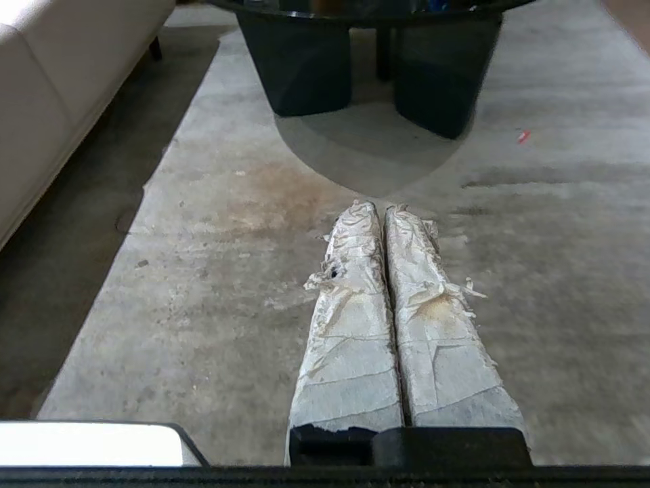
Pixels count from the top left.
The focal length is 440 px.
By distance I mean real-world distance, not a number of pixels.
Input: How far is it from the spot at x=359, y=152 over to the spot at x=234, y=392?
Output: It's about 0.689 meters.
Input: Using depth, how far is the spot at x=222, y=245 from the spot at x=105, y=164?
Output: They're about 0.499 meters apart.
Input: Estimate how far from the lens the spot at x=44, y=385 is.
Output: The camera is 0.792 meters from the spot at x=44, y=385.
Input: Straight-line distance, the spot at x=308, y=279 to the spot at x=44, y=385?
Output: Straight line: 0.511 meters.
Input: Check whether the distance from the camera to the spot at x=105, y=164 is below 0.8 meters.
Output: No.
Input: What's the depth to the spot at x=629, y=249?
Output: 0.876 meters.
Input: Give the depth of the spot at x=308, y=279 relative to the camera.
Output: Somewhere near 0.889 meters.
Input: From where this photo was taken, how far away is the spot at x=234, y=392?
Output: I'd say 0.752 meters.
